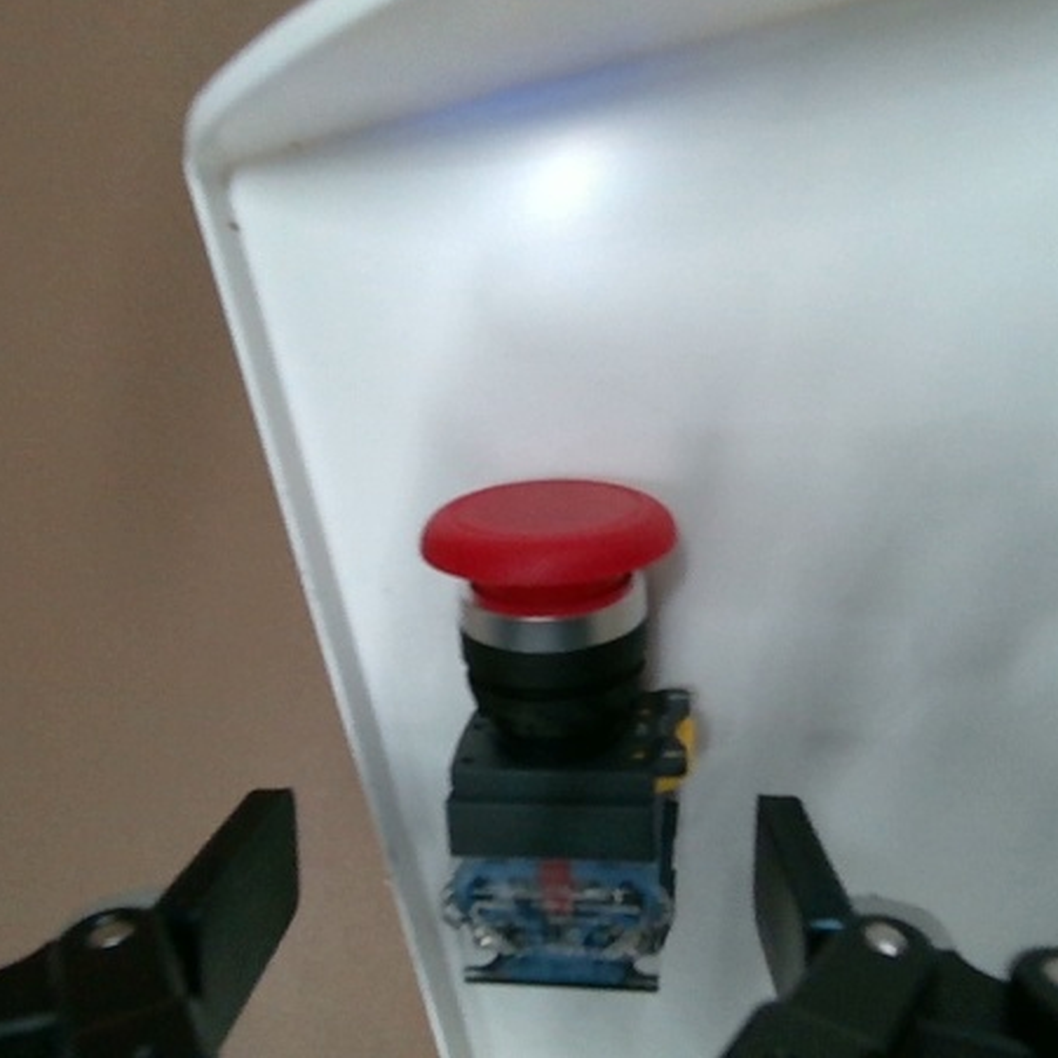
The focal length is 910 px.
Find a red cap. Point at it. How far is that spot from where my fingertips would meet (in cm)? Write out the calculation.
Where the fingertips would meet: pixel (532, 829), depth ~ 16.4 cm
Red cap: pixel (547, 547), depth ~ 18.0 cm
Ahead = object depth - fingertip depth = 18.0 - 16.4 = 1.6 cm
Right of the fingertips ~ 0.2 cm
Down from the fingertips ~ -5.0 cm
Straight-line distance = sqrt(ahead**2 + right**2 + down**2) = sqrt(1.6**2 + 0.2**2 + (-5.0)**2) = 5.3 cm
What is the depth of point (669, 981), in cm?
25.1
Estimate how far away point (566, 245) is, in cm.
20.5
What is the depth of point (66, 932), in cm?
11.0
